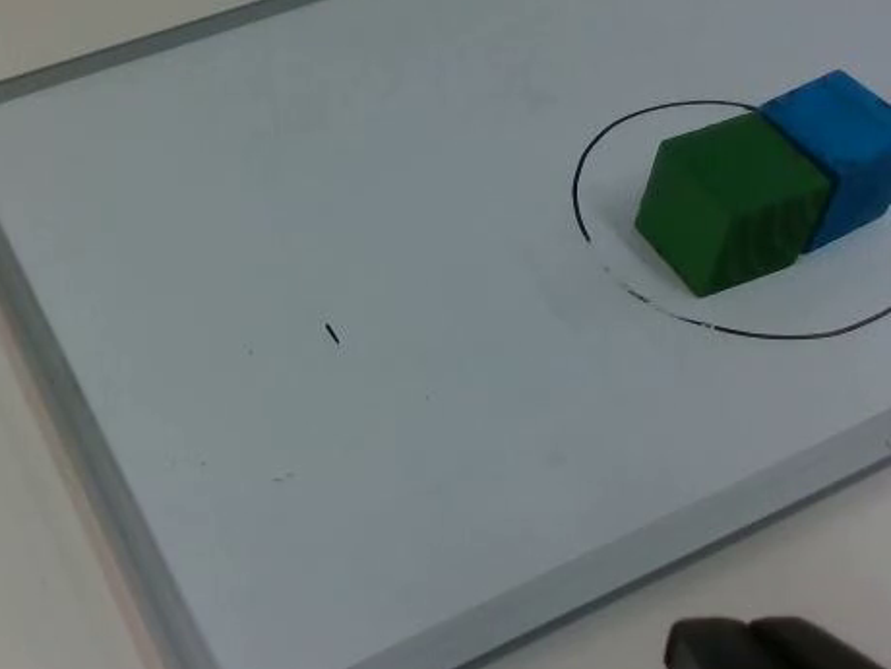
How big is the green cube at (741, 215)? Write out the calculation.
Physical span: about 7.8 cm
Opposite edges: (667, 140), (791, 265)
Span in pixels = sqrt((791 - 667)^2 + (265 - 140)^2) = 176 px
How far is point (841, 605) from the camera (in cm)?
41.7
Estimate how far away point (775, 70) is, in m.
0.604
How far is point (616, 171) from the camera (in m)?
0.560
